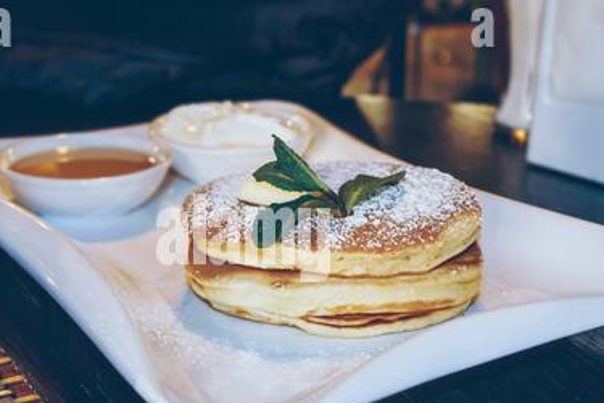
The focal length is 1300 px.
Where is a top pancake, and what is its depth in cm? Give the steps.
Location: (348, 239)
Endpoints: (187, 229), (480, 216)
Apparent span = sqrt((480 - 187)^2 + (229 - 216)^2) = 293 px
Real span: about 10.4 cm
Distance from the camera = focal length * real span / apparent span = 1300 * 10.4 / 293 = 46.1 cm
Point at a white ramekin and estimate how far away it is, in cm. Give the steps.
Location: (82, 189)
Endpoints: (2, 176), (165, 176)
Apparent span = 165 - 2 = 163 px
Real span: about 7.1 cm
Distance from the camera = focal length * real span / apparent span = 1300 * 7.1 / 163 = 56.6 cm
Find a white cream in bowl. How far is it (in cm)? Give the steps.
Location: (227, 137)
Endpoints: (155, 139), (311, 131)
Apparent span = sqrt((311 - 155)^2 + (139 - 131)^2) = 156 px
Real span: about 7.4 cm
Distance from the camera = focal length * real span / apparent span = 1300 * 7.4 / 156 = 61.7 cm
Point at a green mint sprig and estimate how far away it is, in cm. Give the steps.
Location: (314, 194)
Endpoints: (256, 218), (403, 178)
Apparent span = sqrt((403 - 256)^2 + (218 - 178)^2) = 152 px
Real span: about 5.5 cm
Distance from the camera = focal length * real span / apparent span = 1300 * 5.5 / 152 = 47.0 cm
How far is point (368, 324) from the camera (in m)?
0.449
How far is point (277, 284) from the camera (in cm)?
45.1
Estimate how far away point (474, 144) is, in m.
0.693
